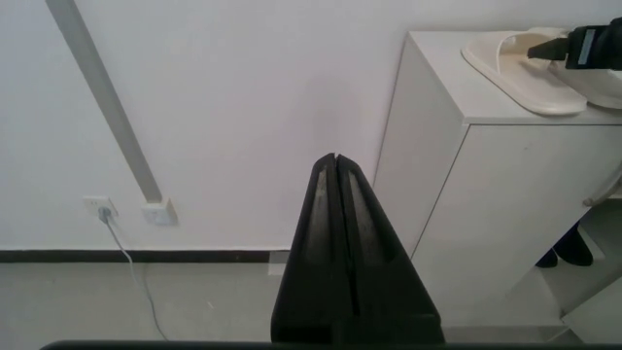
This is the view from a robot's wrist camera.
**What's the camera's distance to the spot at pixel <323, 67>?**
around 56.8 centimetres

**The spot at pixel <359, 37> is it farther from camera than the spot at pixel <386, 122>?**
no

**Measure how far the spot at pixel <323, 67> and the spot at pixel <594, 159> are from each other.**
around 40.5 centimetres

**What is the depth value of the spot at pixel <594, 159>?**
around 36.8 centimetres

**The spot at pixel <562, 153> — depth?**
around 35.5 centimetres

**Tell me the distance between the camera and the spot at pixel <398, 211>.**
around 58.0 centimetres

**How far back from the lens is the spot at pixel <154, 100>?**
around 60.5 centimetres

